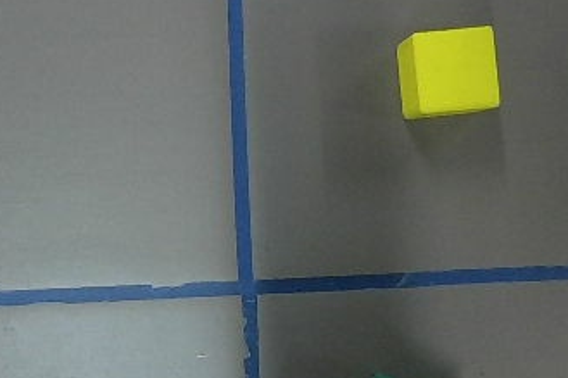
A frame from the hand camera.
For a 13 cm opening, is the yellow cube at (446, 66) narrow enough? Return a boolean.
true
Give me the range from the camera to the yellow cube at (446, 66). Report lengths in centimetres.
About 48.3 cm.
